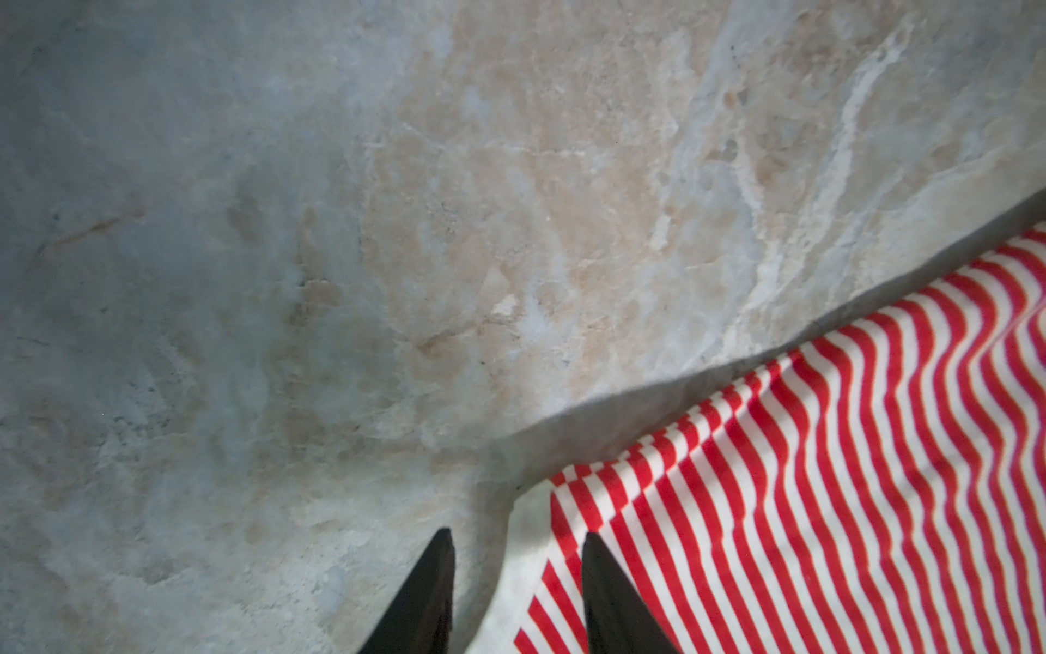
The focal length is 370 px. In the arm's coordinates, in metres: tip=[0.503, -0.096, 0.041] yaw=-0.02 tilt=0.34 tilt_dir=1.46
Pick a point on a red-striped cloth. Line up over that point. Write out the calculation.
Red-striped cloth: at (829, 516)
Spot straight below the gripper: (510, 508)
Offset right in the image ~ 0.119 m
Offset up in the image ~ -0.017 m
Image right, in the arm's axes = (cos(yaw), sin(yaw)) = (cos(-0.02), sin(-0.02)) = (1.000, -0.020)
Image up, in the arm's axes = (-sin(yaw), cos(yaw)) = (0.020, 1.000)
Move = offset right * image right + offset up * image up = 0.119 * (1.000, -0.020) + (-0.017) * (0.020, 1.000) = (0.119, -0.019) m
New position = tip + move = (0.503, -0.096) + (0.119, -0.019) = (0.622, -0.115) m
Length of the move = sqrt(0.119**2 + (-0.019)**2) = 0.121 m
Lined up before the move (within 0.02 m)? 0.121 >= 0.02, so no
